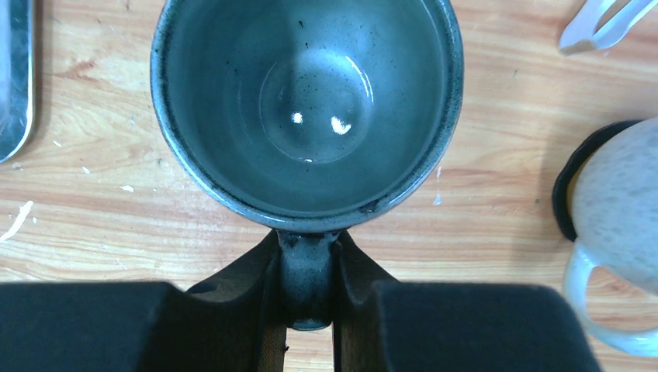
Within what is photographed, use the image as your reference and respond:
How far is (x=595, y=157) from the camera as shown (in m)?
0.183

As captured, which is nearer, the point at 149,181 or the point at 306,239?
the point at 306,239

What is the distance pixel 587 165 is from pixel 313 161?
0.531 feet

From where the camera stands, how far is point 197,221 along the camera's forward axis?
20.4 centimetres

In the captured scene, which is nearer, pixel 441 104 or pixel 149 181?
pixel 441 104

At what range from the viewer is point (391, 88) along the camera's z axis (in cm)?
11.5

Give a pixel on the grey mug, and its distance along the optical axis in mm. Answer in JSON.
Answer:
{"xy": [306, 101], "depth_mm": 127}

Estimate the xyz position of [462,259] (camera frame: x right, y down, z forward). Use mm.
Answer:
(88, 49, 216)

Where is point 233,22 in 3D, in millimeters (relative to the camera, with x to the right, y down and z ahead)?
(-29, -50, 104)

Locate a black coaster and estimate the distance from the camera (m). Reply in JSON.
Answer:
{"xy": [562, 194], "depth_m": 0.208}

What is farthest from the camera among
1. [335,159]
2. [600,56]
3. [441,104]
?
[600,56]

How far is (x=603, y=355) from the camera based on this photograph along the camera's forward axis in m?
0.232

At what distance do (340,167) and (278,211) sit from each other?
3.8 cm

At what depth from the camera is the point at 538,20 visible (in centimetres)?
19.2

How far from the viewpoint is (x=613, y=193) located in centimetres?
16.3

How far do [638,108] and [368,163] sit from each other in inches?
7.99

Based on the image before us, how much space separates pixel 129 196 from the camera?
20.0 cm

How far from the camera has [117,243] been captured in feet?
0.672

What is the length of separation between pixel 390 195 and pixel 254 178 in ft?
0.146
